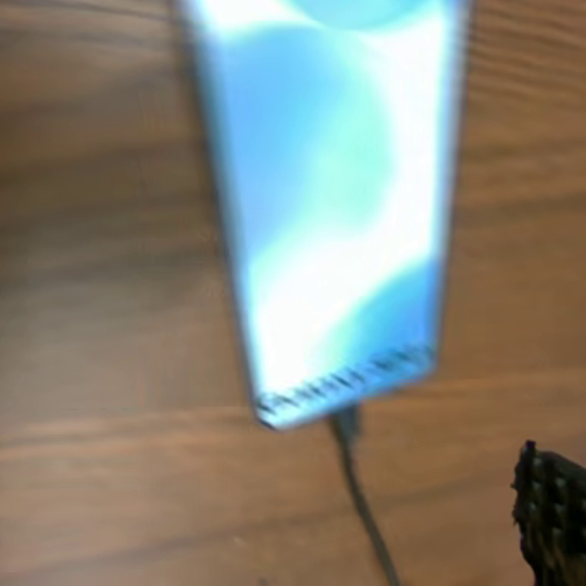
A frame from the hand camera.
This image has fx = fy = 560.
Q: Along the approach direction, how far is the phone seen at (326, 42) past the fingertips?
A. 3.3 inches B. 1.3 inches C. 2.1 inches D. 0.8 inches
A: A
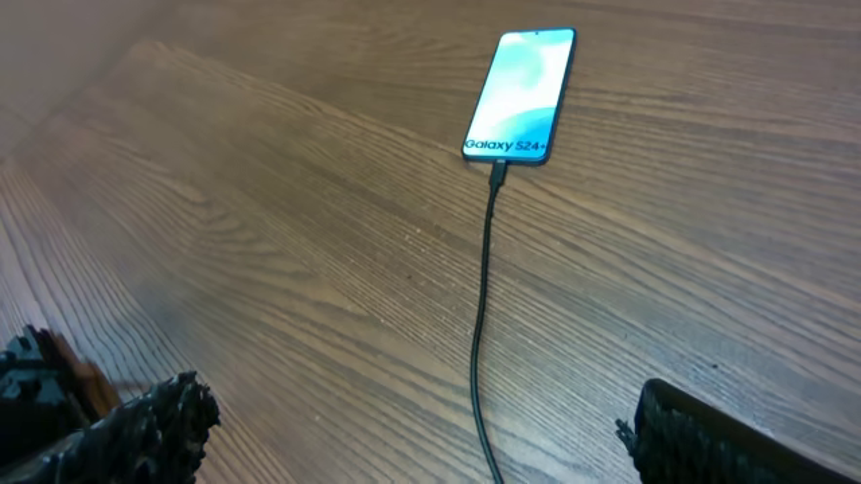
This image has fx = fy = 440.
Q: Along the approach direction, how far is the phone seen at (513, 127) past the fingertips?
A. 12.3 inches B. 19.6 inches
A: A
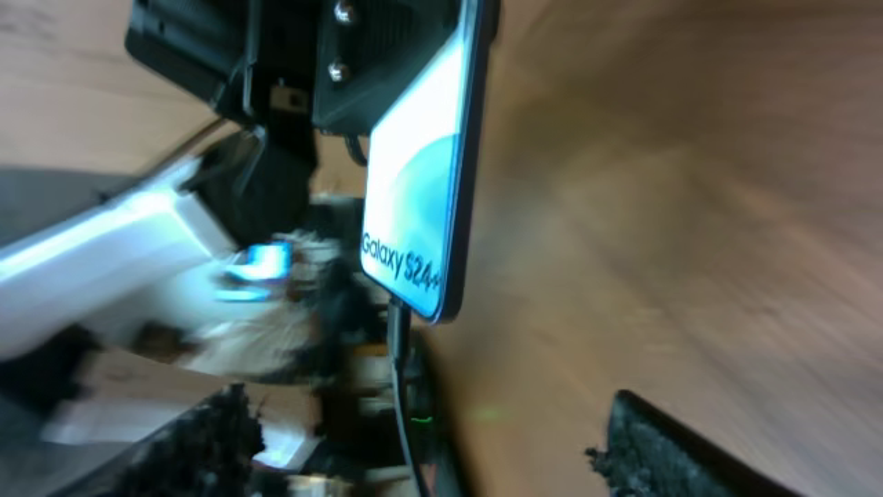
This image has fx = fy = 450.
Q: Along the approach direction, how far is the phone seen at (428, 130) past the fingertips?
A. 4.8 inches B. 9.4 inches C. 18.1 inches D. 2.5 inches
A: D
